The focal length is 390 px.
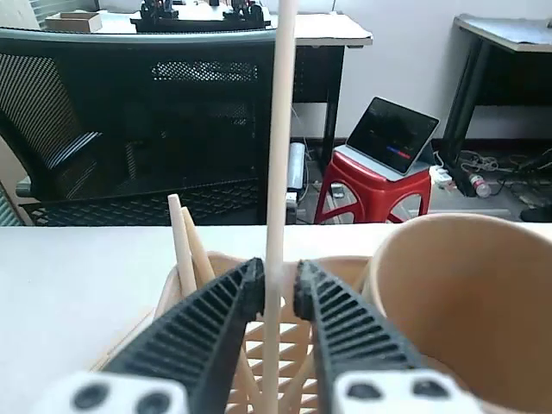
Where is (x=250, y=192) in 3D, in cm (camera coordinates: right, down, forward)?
(-5.9, -2.5, 67.7)

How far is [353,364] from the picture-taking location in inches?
3.33

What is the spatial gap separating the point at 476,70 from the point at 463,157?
51.0 centimetres

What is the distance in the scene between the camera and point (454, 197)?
5.988 feet

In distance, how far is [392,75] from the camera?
77.38 inches

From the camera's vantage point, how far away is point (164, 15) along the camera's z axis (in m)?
1.073

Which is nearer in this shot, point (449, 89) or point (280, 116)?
point (280, 116)

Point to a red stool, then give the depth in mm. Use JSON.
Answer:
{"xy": [371, 185], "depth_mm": 1136}

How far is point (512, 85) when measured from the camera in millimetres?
1828

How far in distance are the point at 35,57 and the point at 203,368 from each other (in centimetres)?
45.0

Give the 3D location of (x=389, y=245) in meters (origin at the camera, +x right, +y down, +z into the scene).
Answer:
(0.045, 0.016, 0.167)

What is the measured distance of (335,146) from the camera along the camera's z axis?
2175 mm

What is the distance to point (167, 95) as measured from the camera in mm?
461

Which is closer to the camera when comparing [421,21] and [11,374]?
[11,374]

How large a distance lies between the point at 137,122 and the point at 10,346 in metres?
0.292

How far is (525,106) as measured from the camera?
1996 millimetres

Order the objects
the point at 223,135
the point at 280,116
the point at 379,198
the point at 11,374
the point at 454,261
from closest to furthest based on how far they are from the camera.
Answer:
the point at 280,116 → the point at 454,261 → the point at 11,374 → the point at 223,135 → the point at 379,198

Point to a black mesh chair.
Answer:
(130, 129)

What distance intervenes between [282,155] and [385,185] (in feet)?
3.373
